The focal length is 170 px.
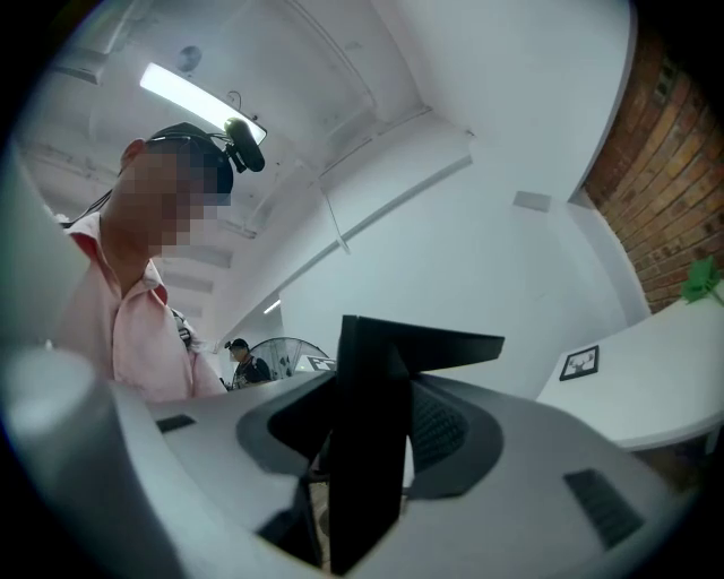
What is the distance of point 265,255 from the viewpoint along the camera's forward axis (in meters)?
2.14

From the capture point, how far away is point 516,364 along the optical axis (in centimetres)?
68.6

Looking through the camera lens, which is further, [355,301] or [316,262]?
[316,262]

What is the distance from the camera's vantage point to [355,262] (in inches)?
53.68

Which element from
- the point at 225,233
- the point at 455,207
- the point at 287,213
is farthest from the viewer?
the point at 225,233

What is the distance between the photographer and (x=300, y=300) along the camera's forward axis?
5.323ft

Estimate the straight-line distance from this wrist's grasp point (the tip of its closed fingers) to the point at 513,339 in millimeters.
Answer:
1030

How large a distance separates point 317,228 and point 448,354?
5.752ft

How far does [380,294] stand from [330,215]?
959mm

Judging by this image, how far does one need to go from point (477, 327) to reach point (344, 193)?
1.59 metres

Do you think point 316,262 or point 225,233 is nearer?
point 316,262

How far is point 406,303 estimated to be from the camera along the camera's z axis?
1.08 m

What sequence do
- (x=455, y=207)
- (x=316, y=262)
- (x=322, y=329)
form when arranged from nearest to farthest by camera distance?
(x=455, y=207), (x=322, y=329), (x=316, y=262)

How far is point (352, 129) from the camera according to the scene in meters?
1.54

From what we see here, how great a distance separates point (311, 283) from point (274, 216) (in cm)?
147.8

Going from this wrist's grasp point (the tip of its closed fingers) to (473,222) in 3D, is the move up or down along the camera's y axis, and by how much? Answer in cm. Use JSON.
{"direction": "up", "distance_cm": 47.0}

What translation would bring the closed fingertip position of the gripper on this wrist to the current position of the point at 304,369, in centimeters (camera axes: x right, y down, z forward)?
(-7.4, 5.5, 9.5)

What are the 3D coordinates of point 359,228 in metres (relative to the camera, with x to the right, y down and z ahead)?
(-0.066, -0.492, 1.410)

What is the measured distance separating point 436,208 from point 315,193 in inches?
55.72

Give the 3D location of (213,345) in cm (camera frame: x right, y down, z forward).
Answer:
(-323.2, 124.3, 276.5)

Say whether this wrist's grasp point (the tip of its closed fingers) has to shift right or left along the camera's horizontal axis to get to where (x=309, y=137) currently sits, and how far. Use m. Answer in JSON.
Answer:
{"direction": "left", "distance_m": 0.634}

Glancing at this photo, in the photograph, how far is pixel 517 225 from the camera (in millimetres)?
815

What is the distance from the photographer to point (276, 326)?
2.01 metres

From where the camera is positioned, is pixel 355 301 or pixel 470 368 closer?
pixel 470 368

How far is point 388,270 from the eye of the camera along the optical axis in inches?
47.24

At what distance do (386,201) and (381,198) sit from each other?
0.06 m

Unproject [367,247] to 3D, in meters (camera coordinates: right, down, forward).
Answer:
(0.002, -0.315, 1.339)
